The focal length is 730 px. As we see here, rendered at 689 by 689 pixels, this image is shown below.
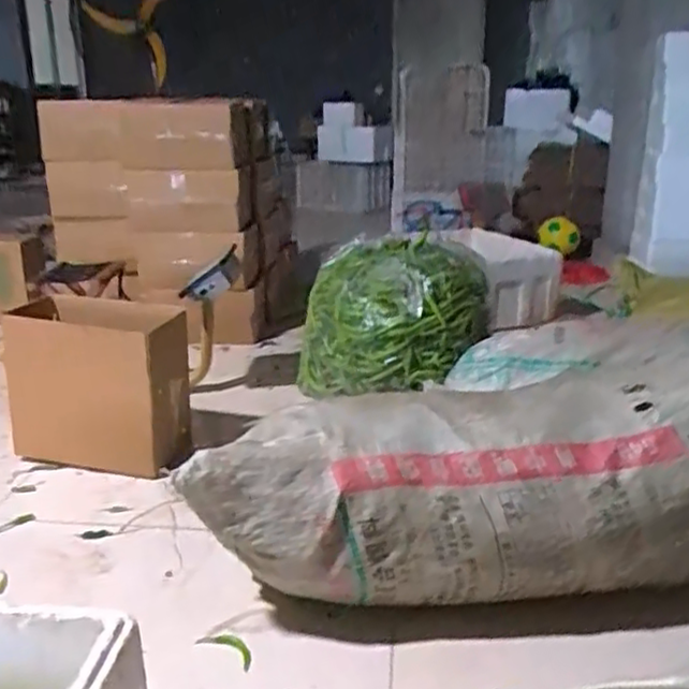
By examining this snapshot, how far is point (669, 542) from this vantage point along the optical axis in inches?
43.25

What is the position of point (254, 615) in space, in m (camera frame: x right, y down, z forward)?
(-0.143, 0.433, 1.163)

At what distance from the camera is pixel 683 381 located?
116.9cm

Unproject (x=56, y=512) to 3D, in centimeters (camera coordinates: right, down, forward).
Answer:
(-57.4, 33.4, 144.9)

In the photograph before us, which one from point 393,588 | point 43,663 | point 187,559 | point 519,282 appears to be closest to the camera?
point 43,663

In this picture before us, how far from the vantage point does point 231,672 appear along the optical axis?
1.049m

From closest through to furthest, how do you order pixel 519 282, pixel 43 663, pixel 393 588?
pixel 43 663, pixel 393 588, pixel 519 282

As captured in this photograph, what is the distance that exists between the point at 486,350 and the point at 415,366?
0.205m

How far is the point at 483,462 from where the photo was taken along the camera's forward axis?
107.4 cm

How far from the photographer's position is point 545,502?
1050 mm

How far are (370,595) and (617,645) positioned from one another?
36.4 centimetres

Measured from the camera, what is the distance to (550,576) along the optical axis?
1.096 meters

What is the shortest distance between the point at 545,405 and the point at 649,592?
35.7cm

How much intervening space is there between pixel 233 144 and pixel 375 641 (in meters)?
2.019

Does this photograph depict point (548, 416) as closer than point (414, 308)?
Yes

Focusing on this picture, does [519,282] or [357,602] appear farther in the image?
[519,282]

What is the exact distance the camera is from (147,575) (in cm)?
124.0

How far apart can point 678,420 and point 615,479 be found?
141 mm

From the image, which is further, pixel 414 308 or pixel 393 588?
pixel 414 308

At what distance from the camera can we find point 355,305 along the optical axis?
181.2cm

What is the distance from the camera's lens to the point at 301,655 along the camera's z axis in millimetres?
1071

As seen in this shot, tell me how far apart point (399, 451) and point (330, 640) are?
0.309 meters

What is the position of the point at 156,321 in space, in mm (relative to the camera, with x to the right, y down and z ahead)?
(-417, -51, 1610)
